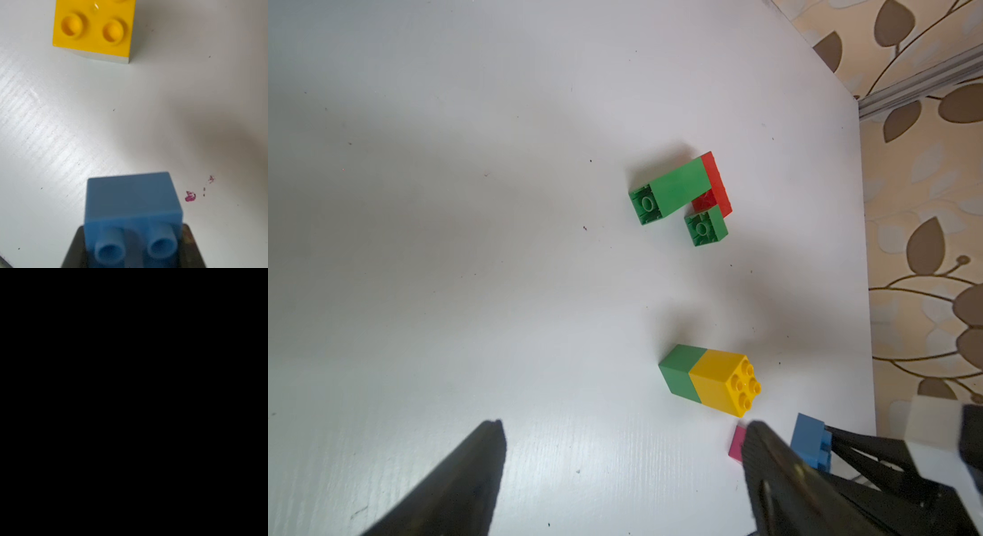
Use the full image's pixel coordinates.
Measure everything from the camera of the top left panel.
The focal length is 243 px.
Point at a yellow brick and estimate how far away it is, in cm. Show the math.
Location: (94, 4)
Opposite edges: (55, 6), (134, 17)
Apparent size = sqrt((134 - 55)^2 + (17 - 6)^2) = 80 px
Physical size: about 3.2 cm
Depth = focal length * physical size / apparent size = 243 * 3.2 / 80 = 9.7 cm
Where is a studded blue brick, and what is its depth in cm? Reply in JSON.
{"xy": [132, 203], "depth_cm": 8.7}
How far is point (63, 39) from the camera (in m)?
0.100
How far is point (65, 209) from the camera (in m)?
0.186
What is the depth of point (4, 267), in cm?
18.9
